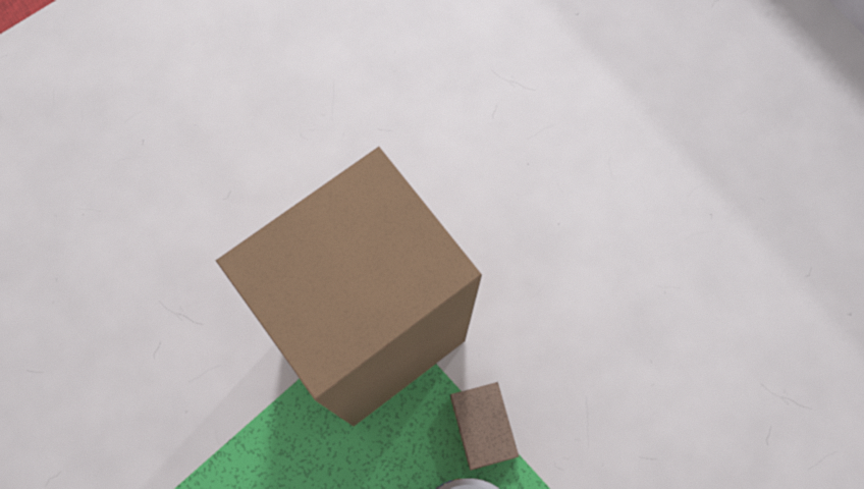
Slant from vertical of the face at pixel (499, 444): 90 deg
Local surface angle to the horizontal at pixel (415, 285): 0 deg
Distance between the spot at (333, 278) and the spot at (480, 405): 245 mm
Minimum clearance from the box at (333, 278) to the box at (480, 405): 29 mm
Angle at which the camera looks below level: 74 deg
